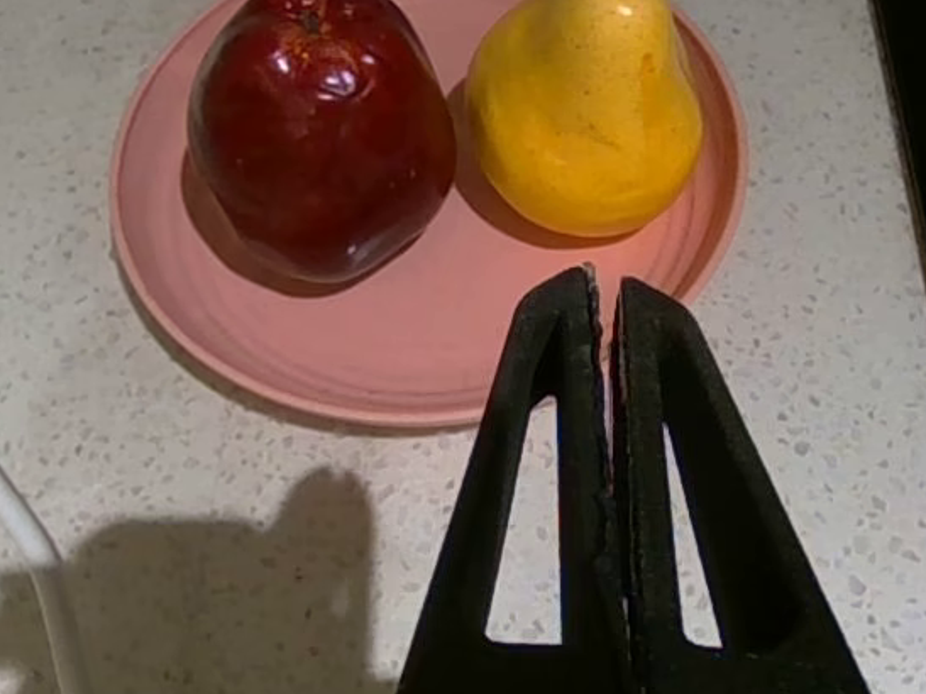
Query: Suppose the camera faces due south. Is the yellow pear at pixel (583, 100) on the east or west side of the red apple at pixel (319, 114)?
a. east
b. west
Result: b
Query: If the image were mistakenly rotated 180 degrees, which side of centre would the red apple at pixel (319, 114) land on, right or left?
a. left
b. right
Result: b
